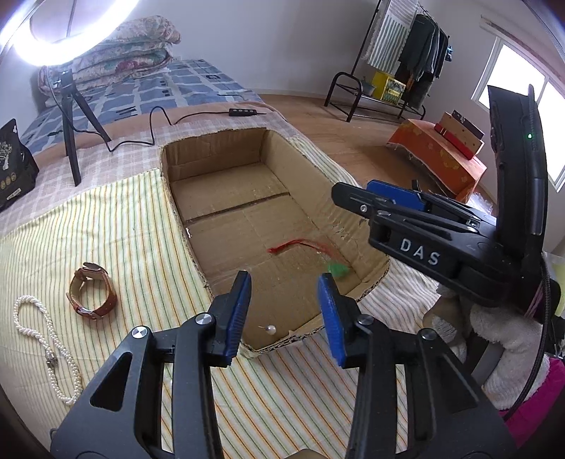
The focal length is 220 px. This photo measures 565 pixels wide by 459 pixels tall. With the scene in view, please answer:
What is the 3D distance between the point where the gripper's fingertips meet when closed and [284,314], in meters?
0.09

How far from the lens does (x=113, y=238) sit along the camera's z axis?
0.20 metres

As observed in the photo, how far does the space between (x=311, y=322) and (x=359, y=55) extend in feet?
6.15

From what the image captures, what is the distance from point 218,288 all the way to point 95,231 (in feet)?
0.59

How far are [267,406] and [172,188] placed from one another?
0.28 metres

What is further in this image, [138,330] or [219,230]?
[219,230]

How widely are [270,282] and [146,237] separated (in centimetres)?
15.1

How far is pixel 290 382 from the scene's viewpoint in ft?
0.52

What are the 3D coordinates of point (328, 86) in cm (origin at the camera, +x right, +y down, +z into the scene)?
(44.7, -134.7, 181.7)

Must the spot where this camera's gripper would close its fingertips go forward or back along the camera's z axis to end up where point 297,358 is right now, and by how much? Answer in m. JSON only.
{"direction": "forward", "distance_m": 0.044}

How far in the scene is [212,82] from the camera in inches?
27.89

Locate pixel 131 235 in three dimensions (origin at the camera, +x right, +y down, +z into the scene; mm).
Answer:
(-178, 14, 210)

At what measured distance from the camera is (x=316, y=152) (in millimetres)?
408

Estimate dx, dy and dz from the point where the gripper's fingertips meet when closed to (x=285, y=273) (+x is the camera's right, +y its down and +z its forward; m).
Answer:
(0.002, 0.018, 0.095)

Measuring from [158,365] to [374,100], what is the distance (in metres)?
2.11

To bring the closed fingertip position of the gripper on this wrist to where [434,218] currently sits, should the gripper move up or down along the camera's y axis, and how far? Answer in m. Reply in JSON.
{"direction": "up", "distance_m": 0.037}

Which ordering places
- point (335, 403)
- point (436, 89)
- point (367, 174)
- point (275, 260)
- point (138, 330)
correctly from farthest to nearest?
point (436, 89) > point (367, 174) > point (275, 260) > point (335, 403) > point (138, 330)

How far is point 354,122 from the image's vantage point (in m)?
1.63

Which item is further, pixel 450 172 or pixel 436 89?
pixel 436 89

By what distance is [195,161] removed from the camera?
27.6 cm

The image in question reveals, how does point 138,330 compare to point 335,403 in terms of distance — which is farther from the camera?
point 335,403

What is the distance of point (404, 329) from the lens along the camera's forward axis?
21.1 centimetres

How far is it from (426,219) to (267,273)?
0.16 metres

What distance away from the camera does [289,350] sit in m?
0.18

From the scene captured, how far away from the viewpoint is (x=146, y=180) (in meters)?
0.27

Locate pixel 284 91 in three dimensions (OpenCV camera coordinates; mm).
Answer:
(13, -1163, 1674)

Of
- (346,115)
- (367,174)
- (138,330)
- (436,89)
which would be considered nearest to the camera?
(138,330)
